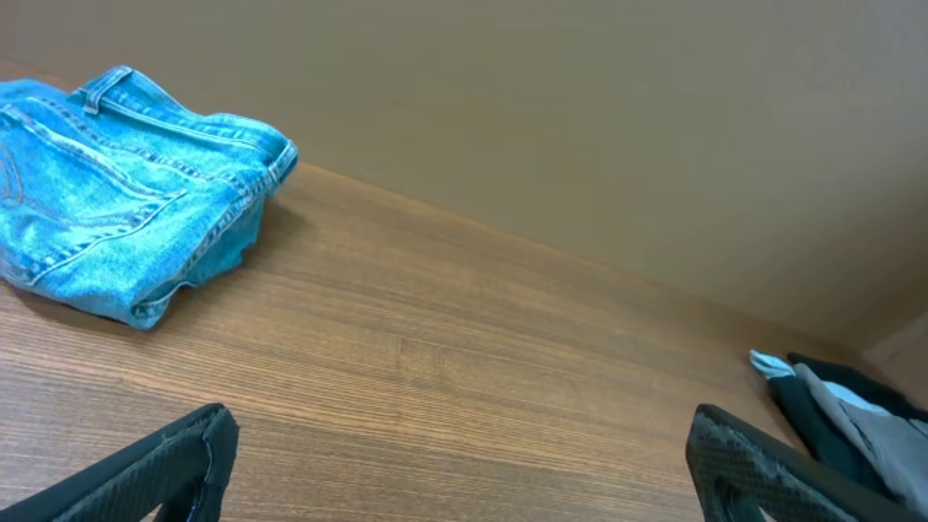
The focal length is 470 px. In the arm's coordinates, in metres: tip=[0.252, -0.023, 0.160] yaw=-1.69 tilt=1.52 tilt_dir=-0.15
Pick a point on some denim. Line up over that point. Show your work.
Denim: pixel (139, 180)
Spot straight below the gripper: below the image
Gap right in the image ≈ -0.198 m
Gap up in the image ≈ 0.257 m
Image right, in the arm's axes = (cos(yaw), sin(yaw)) = (cos(-1.69), sin(-1.69)) = (-0.119, -0.993)
Image up, in the arm's axes = (-sin(yaw), cos(yaw)) = (0.993, -0.119)
Move = gap right · image right + gap up · image up = -0.198 · (-0.119, -0.993) + 0.257 · (0.993, -0.119) = (0.279, 0.166) m
Goal = tip + move = (0.252, -0.023) + (0.279, 0.166) = (0.531, 0.143) m
Length of the move = √(0.279² + 0.166²) = 0.325 m
Lined up before moving (within 0.02 m)? 0.325 ≥ 0.02, so no
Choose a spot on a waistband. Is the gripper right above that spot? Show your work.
Waistband: pixel (123, 92)
Spot straight below the gripper: below the image
Gap right in the image ≈ -0.258 m
Gap up in the image ≈ 0.334 m
Image right, in the arm's axes = (cos(yaw), sin(yaw)) = (cos(-1.69), sin(-1.69)) = (-0.119, -0.993)
Image up, in the arm's axes = (-sin(yaw), cos(yaw)) = (0.993, -0.119)
Move = gap right · image right + gap up · image up = -0.258 · (-0.119, -0.993) + 0.334 · (0.993, -0.119) = (0.362, 0.216) m
Goal = tip + move = (0.252, -0.023) + (0.362, 0.216) = (0.614, 0.193) m
Length of the move = √(0.362² + 0.216²) = 0.422 m
Lined up (within 0.02 m)? 0.422 ≥ 0.02, so no
